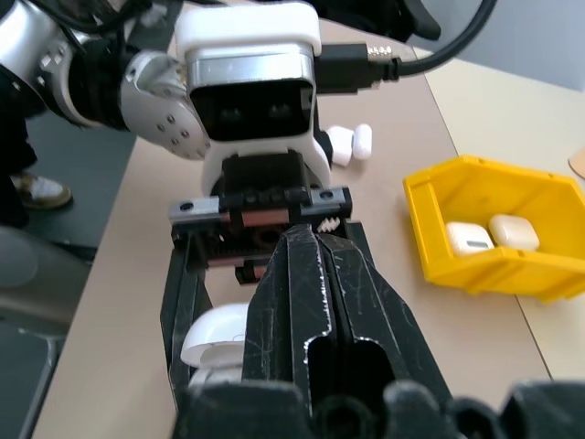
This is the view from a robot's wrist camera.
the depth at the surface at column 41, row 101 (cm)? ~26.3 centimetres
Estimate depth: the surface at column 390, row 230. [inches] ~14.0 inches
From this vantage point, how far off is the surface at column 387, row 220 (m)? ~0.362 metres
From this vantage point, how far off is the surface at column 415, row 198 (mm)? ~350 millimetres
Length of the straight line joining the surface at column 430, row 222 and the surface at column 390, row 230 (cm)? ~4.2 centimetres
